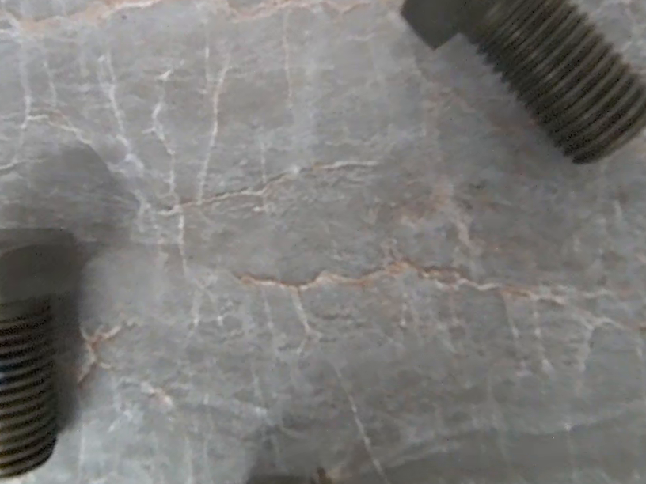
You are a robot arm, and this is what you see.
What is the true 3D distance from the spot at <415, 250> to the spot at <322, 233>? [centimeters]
~1.7 cm
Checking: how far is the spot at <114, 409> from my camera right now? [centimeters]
Somewhere near 10.4 cm.
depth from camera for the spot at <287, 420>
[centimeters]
Maybe 10.2 cm.
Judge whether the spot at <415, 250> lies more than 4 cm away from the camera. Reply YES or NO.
YES
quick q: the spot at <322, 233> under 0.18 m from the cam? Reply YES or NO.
YES
